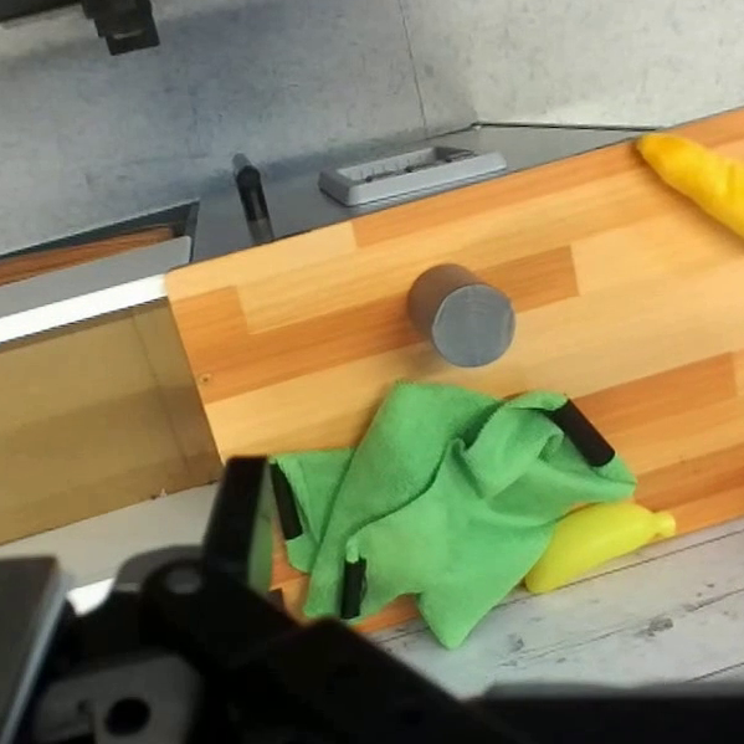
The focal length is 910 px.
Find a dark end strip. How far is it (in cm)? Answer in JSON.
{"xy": [581, 434], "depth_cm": 51.4}
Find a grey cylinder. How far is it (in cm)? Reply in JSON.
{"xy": [471, 323], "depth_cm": 46.2}
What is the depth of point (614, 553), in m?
0.55
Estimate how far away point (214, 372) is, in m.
0.52
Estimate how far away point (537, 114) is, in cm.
102.8
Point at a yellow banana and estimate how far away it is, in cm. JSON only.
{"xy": [595, 543], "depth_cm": 53.8}
